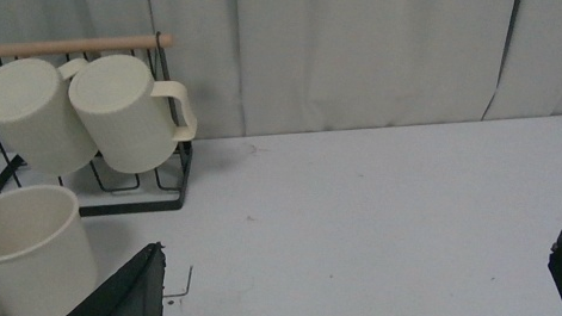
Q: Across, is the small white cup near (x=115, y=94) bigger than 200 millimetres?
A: no
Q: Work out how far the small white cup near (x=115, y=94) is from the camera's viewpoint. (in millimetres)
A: 430 millimetres
